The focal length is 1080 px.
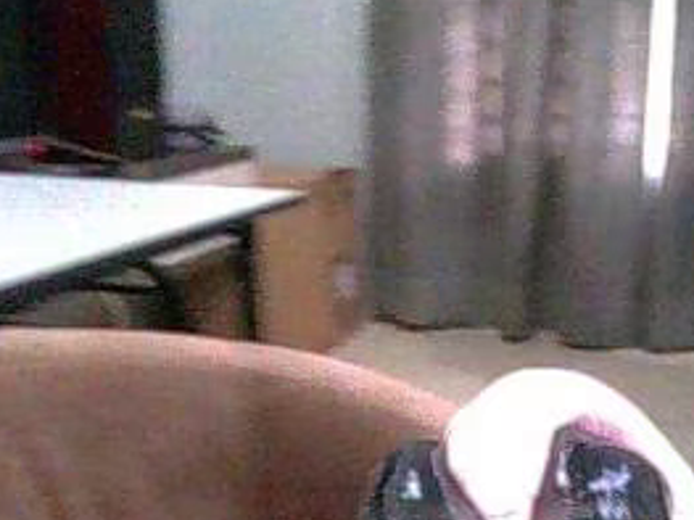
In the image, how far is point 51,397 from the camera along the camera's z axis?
728mm

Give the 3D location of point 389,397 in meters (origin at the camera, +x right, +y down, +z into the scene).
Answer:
(0.030, 0.099, 0.768)

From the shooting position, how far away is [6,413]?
2.326 feet

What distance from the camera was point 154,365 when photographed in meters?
0.772

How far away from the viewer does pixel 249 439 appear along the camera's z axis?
748 millimetres

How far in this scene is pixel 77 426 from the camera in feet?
2.371

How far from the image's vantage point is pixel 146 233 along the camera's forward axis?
114.9cm

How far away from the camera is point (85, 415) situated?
2.394 feet

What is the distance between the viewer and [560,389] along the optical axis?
0.111m

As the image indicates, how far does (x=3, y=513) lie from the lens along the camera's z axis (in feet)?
2.217

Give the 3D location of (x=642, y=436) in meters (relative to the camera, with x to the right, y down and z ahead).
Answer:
(0.032, 0.019, 0.113)
